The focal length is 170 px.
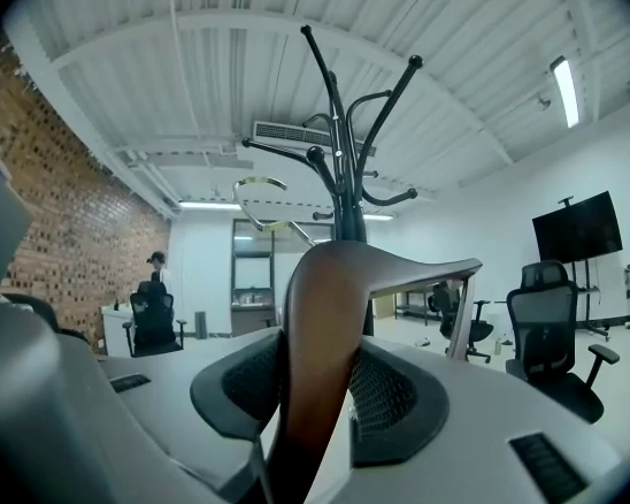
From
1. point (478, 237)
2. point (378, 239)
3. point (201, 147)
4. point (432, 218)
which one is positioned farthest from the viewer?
point (378, 239)

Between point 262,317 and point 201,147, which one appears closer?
point 201,147

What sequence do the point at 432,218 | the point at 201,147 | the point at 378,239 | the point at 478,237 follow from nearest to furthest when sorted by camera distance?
the point at 201,147 → the point at 478,237 → the point at 432,218 → the point at 378,239

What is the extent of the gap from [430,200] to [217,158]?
584.8 cm

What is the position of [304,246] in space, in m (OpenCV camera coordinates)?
(-0.407, -0.188, 6.455)

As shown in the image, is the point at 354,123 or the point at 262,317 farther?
the point at 262,317

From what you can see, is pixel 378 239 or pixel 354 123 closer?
pixel 354 123

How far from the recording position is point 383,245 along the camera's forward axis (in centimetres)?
680.1

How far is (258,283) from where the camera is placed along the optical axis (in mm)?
5716

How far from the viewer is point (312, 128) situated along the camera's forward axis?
2549 mm

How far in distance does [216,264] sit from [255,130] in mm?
4398

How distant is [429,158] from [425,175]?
807mm

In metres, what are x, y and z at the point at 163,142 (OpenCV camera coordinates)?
(-2.512, -1.764, 2.022)

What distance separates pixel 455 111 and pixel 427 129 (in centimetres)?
76.8

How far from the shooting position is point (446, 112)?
194.5cm

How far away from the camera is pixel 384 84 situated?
1689 mm

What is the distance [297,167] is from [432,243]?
15.589 feet

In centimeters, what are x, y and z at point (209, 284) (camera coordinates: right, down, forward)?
(-325.6, 105.6, 497.6)

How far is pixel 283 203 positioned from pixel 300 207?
0.716 metres

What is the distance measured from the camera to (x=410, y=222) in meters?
5.859

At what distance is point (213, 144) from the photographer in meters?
2.247

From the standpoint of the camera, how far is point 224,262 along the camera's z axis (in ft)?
17.294

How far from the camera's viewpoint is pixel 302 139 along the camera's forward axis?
7.447 ft
